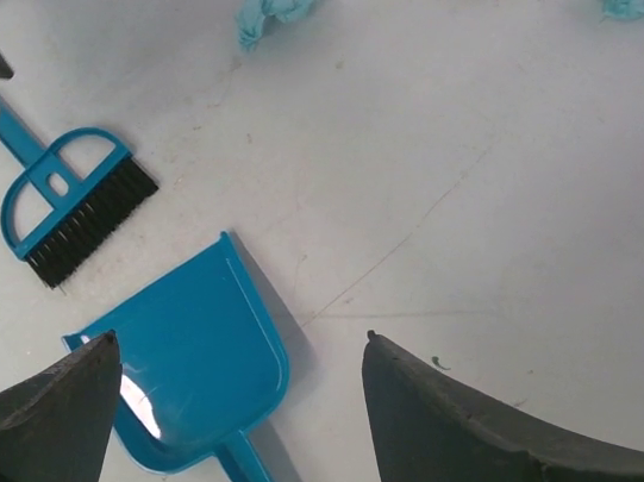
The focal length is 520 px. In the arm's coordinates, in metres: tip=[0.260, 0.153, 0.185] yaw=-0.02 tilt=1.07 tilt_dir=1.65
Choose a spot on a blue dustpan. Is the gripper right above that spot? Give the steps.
Blue dustpan: pixel (205, 356)
Spot straight below the gripper: (288, 359)
Offset right in the picture ≈ -0.054 m
Offset up in the picture ≈ 0.003 m
Picture right, in the arm's axes = (cos(yaw), sin(yaw)) = (cos(-0.02), sin(-0.02)) = (1.000, -0.020)
Picture up, in the arm's axes = (-sin(yaw), cos(yaw)) = (0.020, 1.000)
Move = offset right * picture right + offset up * picture up = -0.054 * (1.000, -0.020) + 0.003 * (0.020, 1.000) = (-0.054, 0.004) m
New position = tip + move = (0.260, 0.153) + (-0.054, 0.004) = (0.206, 0.157) m
Distance to move = sqrt((-0.054)^2 + 0.004^2) = 0.054 m
Lined up (within 0.02 m)? 0.054 >= 0.02, so no
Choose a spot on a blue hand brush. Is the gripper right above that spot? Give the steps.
Blue hand brush: pixel (99, 201)
Spot straight below the gripper: (288, 359)
Offset right in the picture ≈ -0.129 m
Offset up in the picture ≈ 0.108 m
Picture right, in the arm's axes = (cos(yaw), sin(yaw)) = (cos(-0.02), sin(-0.02)) = (1.000, -0.020)
Picture up, in the arm's axes = (-sin(yaw), cos(yaw)) = (0.020, 1.000)
Move = offset right * picture right + offset up * picture up = -0.129 * (1.000, -0.020) + 0.108 * (0.020, 1.000) = (-0.127, 0.111) m
New position = tip + move = (0.260, 0.153) + (-0.127, 0.111) = (0.133, 0.264) m
Distance to move = sqrt((-0.127)^2 + 0.111^2) = 0.169 m
Lined up (within 0.02 m)? 0.169 >= 0.02, so no
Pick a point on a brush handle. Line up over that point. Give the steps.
Brush handle: pixel (39, 160)
Spot straight below the gripper: (288, 359)
Offset right in the picture ≈ -0.177 m
Offset up in the picture ≈ 0.141 m
Picture right, in the arm's axes = (cos(yaw), sin(yaw)) = (cos(-0.02), sin(-0.02)) = (1.000, -0.020)
Picture up, in the arm's axes = (-sin(yaw), cos(yaw)) = (0.020, 1.000)
Move = offset right * picture right + offset up * picture up = -0.177 * (1.000, -0.020) + 0.141 * (0.020, 1.000) = (-0.174, 0.145) m
New position = tip + move = (0.260, 0.153) + (-0.174, 0.145) = (0.086, 0.298) m
Distance to move = sqrt((-0.174)^2 + 0.145^2) = 0.226 m
Lined up before moving (within 0.02 m)? 0.226 >= 0.02, so no
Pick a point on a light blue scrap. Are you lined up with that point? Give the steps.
Light blue scrap: pixel (250, 29)
Spot straight below the gripper: (288, 359)
Offset right in the picture ≈ -0.021 m
Offset up in the picture ≈ 0.216 m
Picture right, in the arm's axes = (cos(yaw), sin(yaw)) = (cos(-0.02), sin(-0.02)) = (1.000, -0.020)
Picture up, in the arm's axes = (-sin(yaw), cos(yaw)) = (0.020, 1.000)
Move = offset right * picture right + offset up * picture up = -0.021 * (1.000, -0.020) + 0.216 * (0.020, 1.000) = (-0.017, 0.216) m
New position = tip + move = (0.260, 0.153) + (-0.017, 0.216) = (0.243, 0.369) m
Distance to move = sqrt((-0.017)^2 + 0.216^2) = 0.217 m
Lined up (within 0.02 m)? 0.217 >= 0.02, so no
